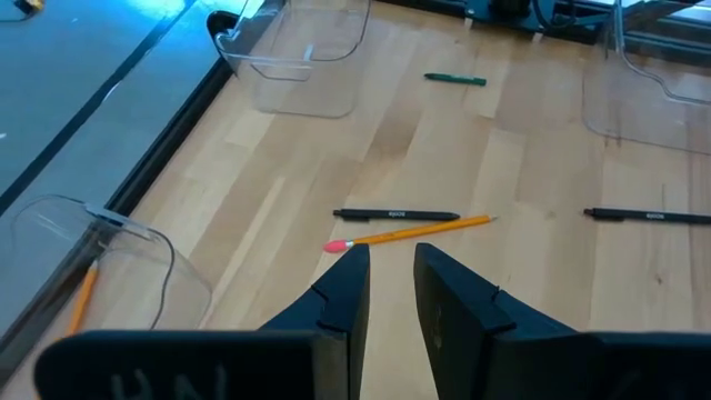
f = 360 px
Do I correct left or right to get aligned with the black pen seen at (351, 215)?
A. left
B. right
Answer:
A
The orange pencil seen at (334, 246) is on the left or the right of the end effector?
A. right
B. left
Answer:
B
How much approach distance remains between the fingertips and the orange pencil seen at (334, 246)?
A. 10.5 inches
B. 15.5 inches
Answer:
A
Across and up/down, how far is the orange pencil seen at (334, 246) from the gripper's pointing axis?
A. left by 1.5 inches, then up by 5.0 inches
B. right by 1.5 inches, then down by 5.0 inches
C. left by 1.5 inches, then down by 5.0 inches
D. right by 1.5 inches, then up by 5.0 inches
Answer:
C
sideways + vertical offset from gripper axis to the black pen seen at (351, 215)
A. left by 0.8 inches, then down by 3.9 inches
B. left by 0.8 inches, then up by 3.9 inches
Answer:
A
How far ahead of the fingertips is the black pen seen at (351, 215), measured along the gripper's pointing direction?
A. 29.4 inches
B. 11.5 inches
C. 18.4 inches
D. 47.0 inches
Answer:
B
